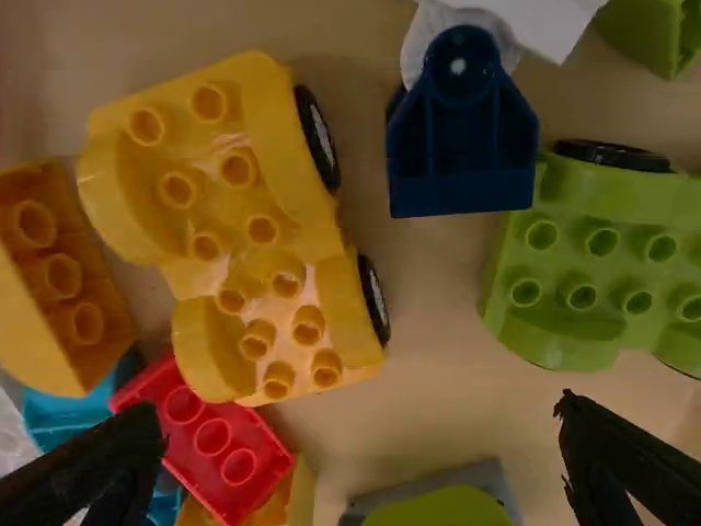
A person facing toward the camera: which side of the green car is the red brick seen at (225, 452) on for them, right or left? Answer: right
If the arm swaps the places of the turquoise block seen at (69, 414) and the green car, which way does the turquoise block seen at (69, 414) travel in the image, right or left? Answer: right
Suppose the turquoise block seen at (69, 414) and the red brick seen at (225, 452) trade spots. Would the turquoise block seen at (69, 414) then be the one farther right in the image? Answer: yes
With a dark bar growing down from the image's top, would the turquoise block seen at (69, 414) stay uncovered longer than the green car? Answer: yes
With a gradient filter shading the upper part of the frame, which of the turquoise block seen at (69, 414) or the yellow block seen at (298, 499) receives heavier shading? Answer: the turquoise block
With a dark bar growing down from the image's top, would the yellow block seen at (298, 499) stay uncovered longer than the green car? Answer: yes
